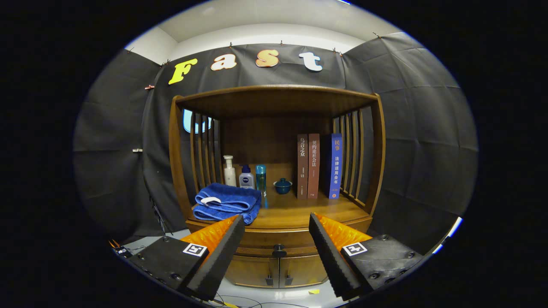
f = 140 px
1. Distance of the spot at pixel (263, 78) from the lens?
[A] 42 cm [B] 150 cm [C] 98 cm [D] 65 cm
C
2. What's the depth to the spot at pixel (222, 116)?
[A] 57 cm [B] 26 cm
A
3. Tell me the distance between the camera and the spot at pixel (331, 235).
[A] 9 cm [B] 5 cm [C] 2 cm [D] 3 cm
A
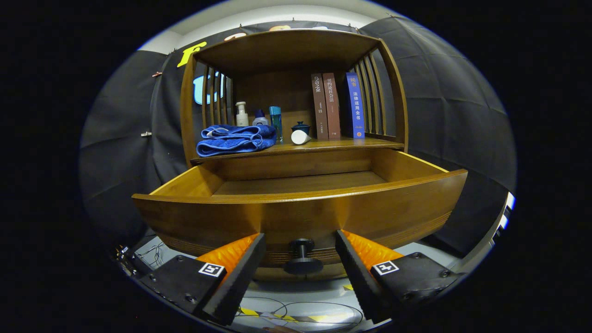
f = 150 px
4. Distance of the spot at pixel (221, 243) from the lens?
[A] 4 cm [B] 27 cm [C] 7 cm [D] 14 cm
D
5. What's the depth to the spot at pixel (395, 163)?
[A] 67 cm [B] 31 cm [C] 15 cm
B
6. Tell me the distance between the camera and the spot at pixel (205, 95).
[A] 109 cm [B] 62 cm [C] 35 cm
C
